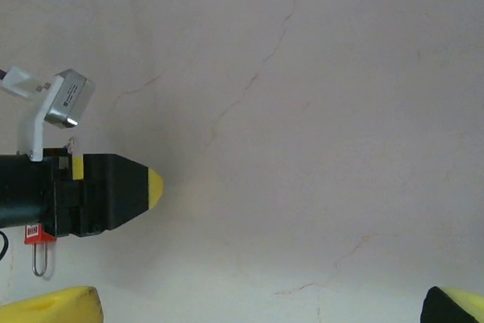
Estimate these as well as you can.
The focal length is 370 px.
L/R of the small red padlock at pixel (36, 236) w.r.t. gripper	left
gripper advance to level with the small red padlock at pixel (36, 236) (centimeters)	29.0
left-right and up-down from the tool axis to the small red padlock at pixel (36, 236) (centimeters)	27.6 to the left, 19.3 down
